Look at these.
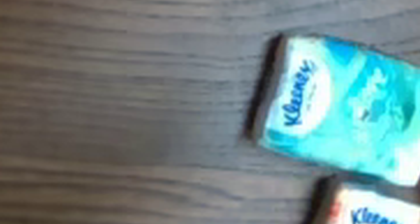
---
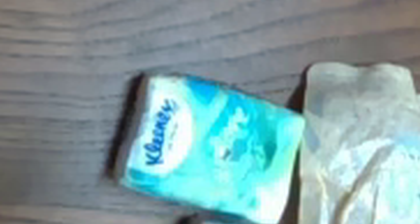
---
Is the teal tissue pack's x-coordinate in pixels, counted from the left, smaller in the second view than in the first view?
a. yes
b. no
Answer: a.
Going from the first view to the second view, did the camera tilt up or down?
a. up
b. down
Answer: a.
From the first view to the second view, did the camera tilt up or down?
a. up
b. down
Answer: a.
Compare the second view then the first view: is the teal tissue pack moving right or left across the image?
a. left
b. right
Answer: b.
